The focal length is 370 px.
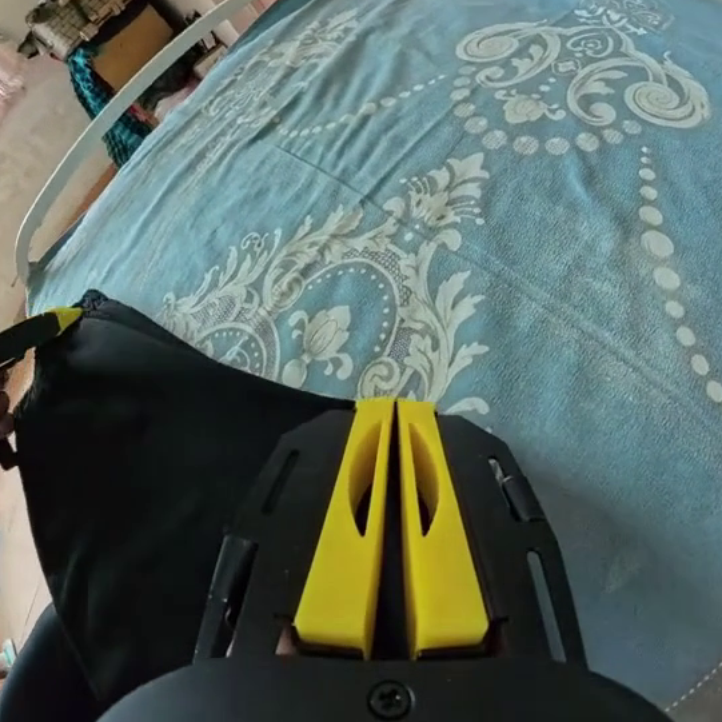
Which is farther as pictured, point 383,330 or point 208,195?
point 208,195

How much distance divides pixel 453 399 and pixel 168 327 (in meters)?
0.293

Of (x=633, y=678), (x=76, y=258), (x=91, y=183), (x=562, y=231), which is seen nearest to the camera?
(x=633, y=678)

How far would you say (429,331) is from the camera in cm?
23.1

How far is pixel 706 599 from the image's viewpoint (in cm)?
11.0

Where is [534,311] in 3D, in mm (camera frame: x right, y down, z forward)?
(101, -31, 206)

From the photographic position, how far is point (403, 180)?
0.284 metres

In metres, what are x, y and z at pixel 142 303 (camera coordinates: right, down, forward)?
(-0.253, -0.072, 0.395)

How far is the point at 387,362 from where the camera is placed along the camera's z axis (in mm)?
235

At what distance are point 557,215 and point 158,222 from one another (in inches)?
18.39

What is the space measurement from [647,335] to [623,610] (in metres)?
0.150

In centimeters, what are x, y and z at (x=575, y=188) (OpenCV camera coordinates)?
(14.4, -12.4, 22.0)

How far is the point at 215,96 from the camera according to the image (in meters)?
0.545

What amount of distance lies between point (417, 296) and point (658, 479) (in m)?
0.180

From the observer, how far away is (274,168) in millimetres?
370

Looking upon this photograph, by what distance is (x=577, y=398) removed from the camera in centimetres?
17.9

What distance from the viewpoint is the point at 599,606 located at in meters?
0.136

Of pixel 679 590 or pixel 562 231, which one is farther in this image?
pixel 562 231

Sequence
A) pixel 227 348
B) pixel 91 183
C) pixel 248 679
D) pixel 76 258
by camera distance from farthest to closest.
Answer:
pixel 91 183, pixel 76 258, pixel 227 348, pixel 248 679

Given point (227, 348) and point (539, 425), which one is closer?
point (539, 425)

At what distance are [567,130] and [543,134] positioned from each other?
0.066ft

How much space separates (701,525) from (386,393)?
0.195 m

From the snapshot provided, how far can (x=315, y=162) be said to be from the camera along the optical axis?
343mm
